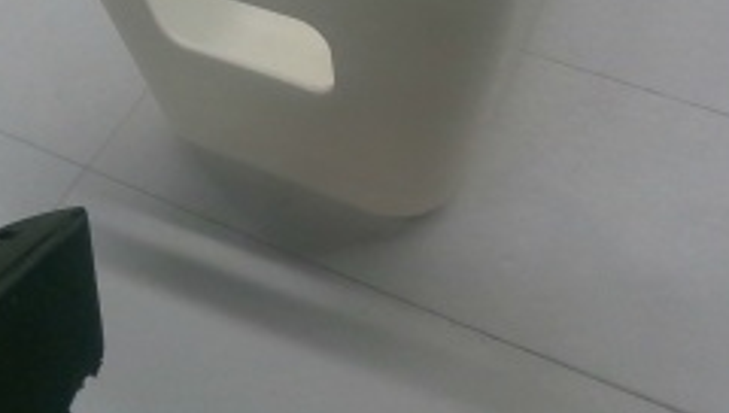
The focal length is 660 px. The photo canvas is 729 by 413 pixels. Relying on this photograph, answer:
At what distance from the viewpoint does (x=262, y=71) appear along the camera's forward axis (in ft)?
0.442

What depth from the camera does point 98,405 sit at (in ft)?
0.520

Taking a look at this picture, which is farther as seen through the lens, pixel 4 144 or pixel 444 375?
pixel 4 144

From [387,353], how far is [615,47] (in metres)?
0.124

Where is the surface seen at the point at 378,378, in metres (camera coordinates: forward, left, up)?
(0.161, -0.003, -0.042)

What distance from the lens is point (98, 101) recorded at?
20.3cm

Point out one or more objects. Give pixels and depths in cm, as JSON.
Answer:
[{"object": "white bin", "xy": [326, 16], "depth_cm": 10.9}]

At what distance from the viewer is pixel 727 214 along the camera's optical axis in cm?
18.1

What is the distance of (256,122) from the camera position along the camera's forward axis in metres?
0.156

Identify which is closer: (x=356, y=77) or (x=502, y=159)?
(x=356, y=77)

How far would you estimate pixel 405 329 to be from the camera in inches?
6.56

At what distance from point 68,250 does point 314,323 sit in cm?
9.5

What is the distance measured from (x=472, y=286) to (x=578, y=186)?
1.73 inches

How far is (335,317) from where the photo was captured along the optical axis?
16.8 cm

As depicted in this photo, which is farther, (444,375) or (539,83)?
(539,83)

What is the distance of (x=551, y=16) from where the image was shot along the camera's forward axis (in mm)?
217

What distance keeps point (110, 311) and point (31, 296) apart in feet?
0.340

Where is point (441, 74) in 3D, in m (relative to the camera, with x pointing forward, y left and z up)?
(0.118, -0.014, 0.024)
